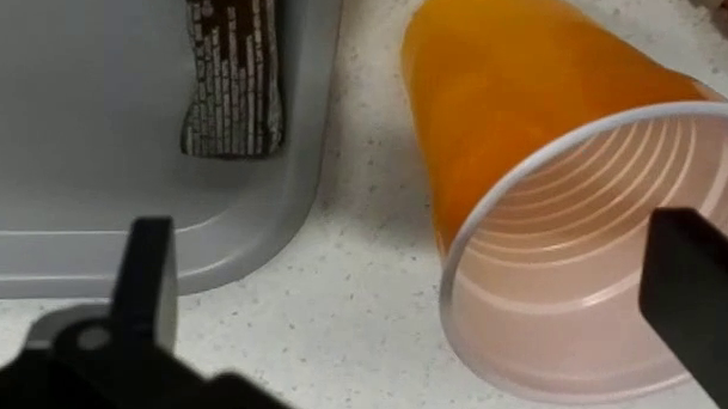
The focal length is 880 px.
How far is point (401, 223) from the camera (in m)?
0.344
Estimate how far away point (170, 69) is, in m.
0.299
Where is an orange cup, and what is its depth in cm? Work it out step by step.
Location: (517, 107)
Edge pixels: (476, 372), (659, 65)
Size in the image = sqrt((659 - 476)^2 + (372 - 65)^2) = 357 px
True size: about 8.8 cm
Depth = focal length * true size / size in the image = 880 * 8.8 / 357 = 21.7 cm
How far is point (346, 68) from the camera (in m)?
0.303
